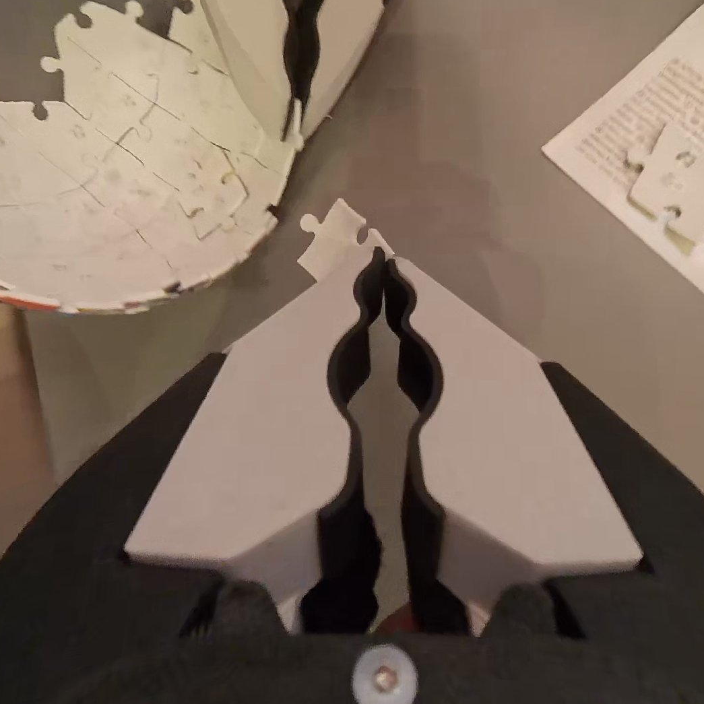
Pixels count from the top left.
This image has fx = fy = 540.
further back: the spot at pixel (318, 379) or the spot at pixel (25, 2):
spot at pixel (25, 2)
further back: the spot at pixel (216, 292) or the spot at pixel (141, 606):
spot at pixel (216, 292)
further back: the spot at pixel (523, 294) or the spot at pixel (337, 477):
spot at pixel (523, 294)
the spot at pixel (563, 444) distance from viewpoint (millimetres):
79
